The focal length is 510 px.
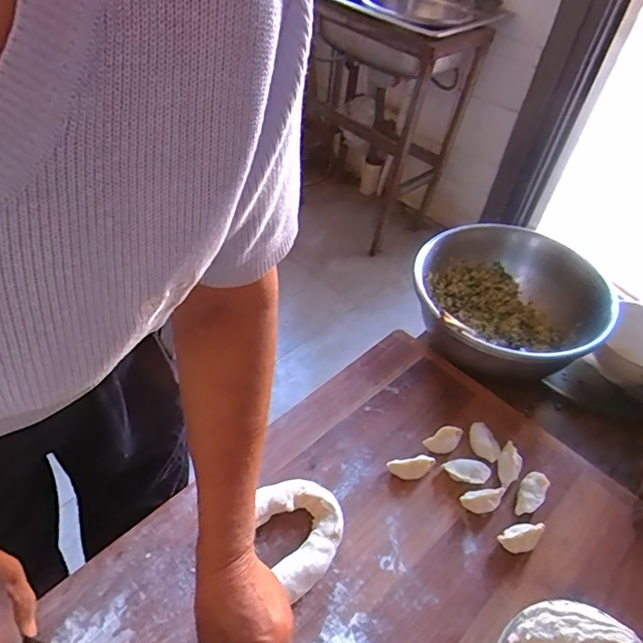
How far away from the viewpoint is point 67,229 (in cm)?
21.1

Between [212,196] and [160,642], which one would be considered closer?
[212,196]

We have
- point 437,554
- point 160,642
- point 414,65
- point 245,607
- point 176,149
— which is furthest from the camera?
point 414,65

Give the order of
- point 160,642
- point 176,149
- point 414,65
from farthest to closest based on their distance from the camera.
point 414,65, point 160,642, point 176,149

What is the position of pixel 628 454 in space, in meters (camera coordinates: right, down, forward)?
(0.401, 0.173, 0.667)

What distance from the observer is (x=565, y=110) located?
155.3 cm

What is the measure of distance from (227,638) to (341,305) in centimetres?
131.5

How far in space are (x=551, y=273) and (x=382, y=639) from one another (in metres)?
0.538

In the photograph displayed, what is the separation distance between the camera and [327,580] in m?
0.495

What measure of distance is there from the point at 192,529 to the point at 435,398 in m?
0.335

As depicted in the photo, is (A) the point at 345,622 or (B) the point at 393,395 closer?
(A) the point at 345,622

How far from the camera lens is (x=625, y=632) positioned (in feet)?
1.388

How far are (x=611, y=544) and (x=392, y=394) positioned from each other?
287 mm

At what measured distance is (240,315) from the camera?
1.181 ft

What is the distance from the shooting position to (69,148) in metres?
0.194

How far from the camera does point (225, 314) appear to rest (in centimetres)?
35.8

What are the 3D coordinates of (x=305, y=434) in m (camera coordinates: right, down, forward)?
(-0.019, 0.135, 0.613)

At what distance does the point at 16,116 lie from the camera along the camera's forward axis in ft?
0.580

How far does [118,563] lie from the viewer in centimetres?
48.8

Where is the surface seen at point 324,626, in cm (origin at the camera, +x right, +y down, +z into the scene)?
(0.2, 28.1, 47.0)

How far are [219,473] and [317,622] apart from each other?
0.650ft

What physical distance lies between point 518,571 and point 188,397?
0.386m

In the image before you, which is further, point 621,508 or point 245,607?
point 621,508
